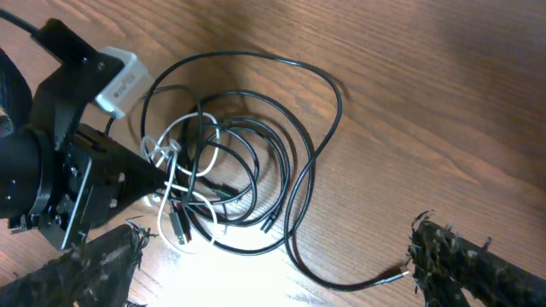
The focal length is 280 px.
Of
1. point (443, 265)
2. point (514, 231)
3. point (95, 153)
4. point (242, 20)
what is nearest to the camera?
point (443, 265)

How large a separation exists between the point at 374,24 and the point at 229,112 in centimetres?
19.3

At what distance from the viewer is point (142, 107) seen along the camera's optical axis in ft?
1.141

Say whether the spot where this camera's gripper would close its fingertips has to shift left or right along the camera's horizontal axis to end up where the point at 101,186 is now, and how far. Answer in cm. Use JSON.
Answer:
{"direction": "left", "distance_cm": 11.1}

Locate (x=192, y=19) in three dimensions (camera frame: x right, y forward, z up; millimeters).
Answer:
(-98, 345, 167)

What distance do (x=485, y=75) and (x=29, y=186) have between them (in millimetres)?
398

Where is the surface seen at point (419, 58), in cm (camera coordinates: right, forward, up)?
(16.0, 29.6, 10.1)

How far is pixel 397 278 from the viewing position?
0.282 m

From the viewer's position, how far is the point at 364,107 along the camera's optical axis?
11.89 inches

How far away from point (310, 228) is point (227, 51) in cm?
22.8

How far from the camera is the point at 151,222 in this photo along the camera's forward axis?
13.19 inches

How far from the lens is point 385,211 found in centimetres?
29.1

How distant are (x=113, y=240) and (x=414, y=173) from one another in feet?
0.938

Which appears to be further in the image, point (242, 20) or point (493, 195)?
point (242, 20)

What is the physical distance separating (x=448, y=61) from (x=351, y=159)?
0.146 m

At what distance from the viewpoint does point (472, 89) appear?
0.285 metres

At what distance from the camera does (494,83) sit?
28.2 cm

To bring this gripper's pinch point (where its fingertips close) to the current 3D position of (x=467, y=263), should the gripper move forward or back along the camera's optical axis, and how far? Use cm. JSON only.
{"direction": "back", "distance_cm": 2.5}

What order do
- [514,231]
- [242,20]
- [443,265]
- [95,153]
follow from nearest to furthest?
[443,265] → [95,153] → [514,231] → [242,20]

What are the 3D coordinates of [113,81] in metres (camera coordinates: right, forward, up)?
(-0.102, 0.178, 0.046)

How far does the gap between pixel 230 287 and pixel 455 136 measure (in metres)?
0.293

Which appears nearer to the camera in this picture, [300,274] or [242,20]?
[300,274]

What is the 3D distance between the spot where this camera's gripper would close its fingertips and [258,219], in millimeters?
220

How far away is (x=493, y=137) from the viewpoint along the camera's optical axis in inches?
10.97

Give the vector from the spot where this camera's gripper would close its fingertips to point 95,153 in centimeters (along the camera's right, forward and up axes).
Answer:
(-10.9, 7.7, 3.4)

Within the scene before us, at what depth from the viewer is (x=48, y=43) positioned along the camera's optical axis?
17.6 cm

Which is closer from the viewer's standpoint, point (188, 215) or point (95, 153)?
point (95, 153)
